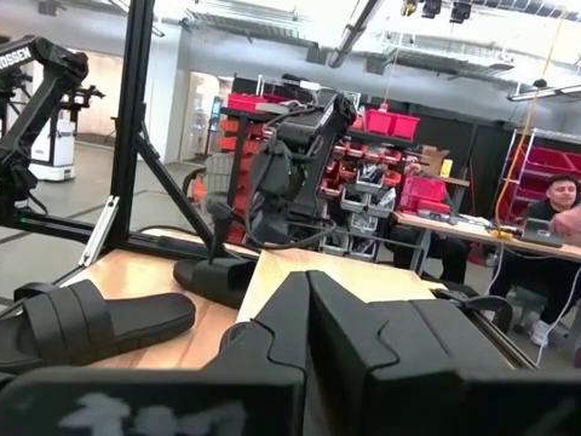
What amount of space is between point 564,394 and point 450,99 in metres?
5.222

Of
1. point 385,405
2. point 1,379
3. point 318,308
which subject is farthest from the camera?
point 1,379

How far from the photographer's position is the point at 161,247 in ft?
2.487

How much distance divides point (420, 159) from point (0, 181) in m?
2.173

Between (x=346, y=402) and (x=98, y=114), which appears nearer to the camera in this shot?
(x=346, y=402)

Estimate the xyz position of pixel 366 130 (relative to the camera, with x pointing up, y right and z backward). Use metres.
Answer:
(0.490, 0.418, -2.225)

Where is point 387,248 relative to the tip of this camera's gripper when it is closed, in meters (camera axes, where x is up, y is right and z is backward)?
(-0.180, 0.617, -2.458)

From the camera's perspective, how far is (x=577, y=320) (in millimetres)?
2554

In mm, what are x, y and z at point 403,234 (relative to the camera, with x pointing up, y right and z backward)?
(-102, 702, -2499)

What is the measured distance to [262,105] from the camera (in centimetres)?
236.3

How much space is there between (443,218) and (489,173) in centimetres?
257.9

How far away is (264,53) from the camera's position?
4655 mm

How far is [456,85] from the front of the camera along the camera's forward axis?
4.703 metres

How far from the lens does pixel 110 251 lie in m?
0.735

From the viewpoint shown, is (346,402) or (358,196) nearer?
(346,402)

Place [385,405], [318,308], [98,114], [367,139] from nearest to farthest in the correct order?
[385,405]
[318,308]
[367,139]
[98,114]

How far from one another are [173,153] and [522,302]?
3.831m

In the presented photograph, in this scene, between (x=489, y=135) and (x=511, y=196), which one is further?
(x=489, y=135)

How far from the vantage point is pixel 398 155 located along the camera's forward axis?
2266mm

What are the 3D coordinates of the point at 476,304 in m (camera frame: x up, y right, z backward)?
(-0.166, 0.355, -0.771)

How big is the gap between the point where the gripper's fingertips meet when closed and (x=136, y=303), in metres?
0.453

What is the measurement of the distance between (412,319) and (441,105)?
5.019 metres

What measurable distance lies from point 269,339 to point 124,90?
737 mm

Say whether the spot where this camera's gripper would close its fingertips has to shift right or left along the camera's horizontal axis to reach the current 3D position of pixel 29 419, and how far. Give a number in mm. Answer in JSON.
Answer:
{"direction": "left", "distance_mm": 28}

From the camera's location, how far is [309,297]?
87 millimetres

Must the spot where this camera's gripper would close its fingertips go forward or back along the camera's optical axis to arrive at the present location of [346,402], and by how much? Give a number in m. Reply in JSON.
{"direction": "back", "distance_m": 0.040}

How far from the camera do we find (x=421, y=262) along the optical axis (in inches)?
100.52
